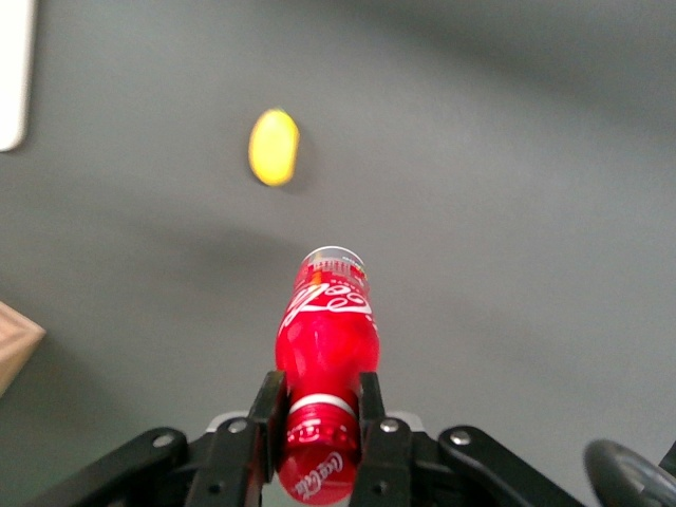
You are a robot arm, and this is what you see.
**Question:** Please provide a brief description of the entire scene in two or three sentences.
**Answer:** A black gripper at the bottom of the view holds a red Coca-Cola bottle between its jaws. Beyond it, a yellow oval object resembling a lemon rests on a plain grey surface. Part of a light wooden object and part of a white object are visible at the left edge.

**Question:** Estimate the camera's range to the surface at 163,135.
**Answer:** Depth: 19.3 inches.

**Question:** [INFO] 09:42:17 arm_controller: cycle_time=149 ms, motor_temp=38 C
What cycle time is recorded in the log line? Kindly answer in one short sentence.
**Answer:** The recorded cycle time is 149 ms.

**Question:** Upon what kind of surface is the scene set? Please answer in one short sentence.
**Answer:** The scene is set on a plain, smooth grey surface.

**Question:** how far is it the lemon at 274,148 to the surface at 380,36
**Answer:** Around 7.1 inches.

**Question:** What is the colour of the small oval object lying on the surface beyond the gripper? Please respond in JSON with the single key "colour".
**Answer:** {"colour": "yellow"}

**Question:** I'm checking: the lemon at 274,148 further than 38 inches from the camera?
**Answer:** no

